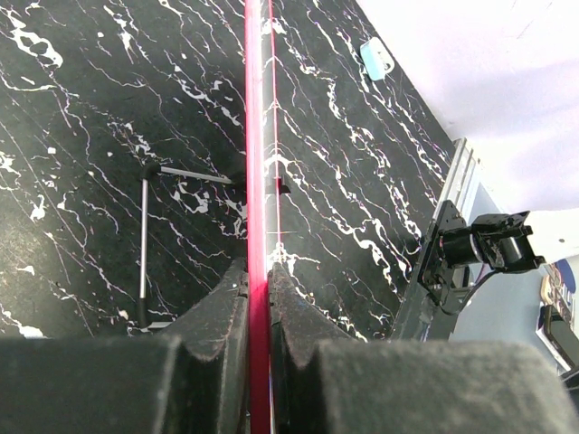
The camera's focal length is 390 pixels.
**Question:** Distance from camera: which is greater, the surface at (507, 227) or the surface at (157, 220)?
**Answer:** The surface at (507, 227).

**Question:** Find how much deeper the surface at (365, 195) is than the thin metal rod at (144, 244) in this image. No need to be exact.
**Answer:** 24 centimetres.

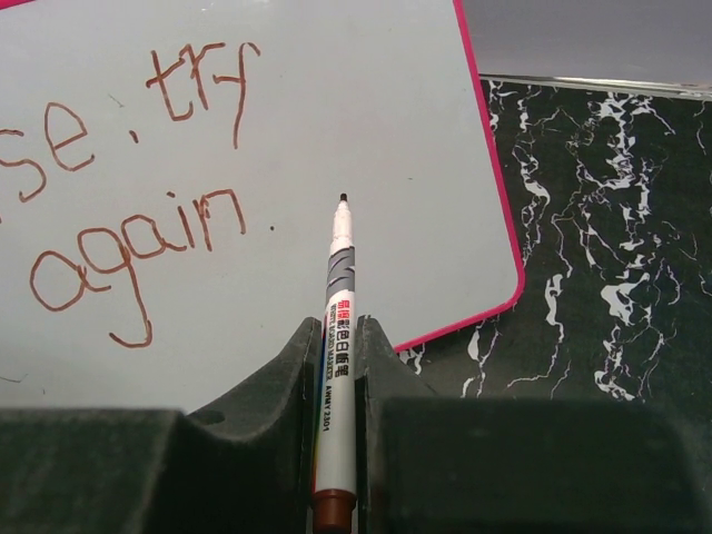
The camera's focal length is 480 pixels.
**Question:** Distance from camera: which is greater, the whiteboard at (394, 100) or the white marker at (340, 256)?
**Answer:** The whiteboard.

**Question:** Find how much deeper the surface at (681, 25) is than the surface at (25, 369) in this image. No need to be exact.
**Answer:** 19 centimetres.

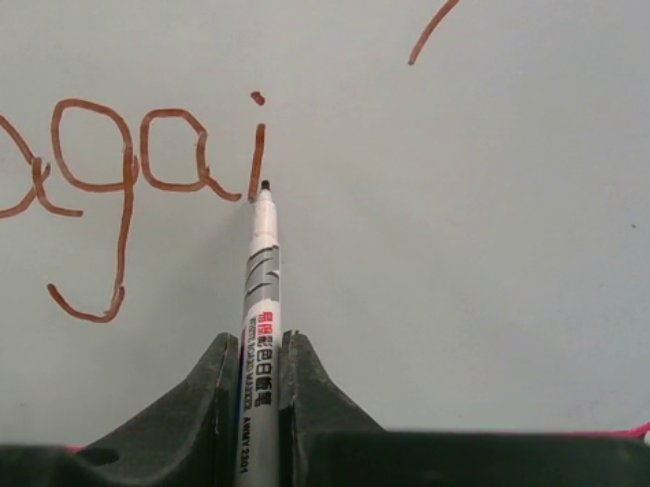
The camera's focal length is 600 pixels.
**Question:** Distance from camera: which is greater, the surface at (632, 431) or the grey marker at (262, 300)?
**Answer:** The surface at (632, 431).

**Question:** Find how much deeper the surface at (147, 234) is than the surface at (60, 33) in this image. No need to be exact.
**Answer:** 4 centimetres.

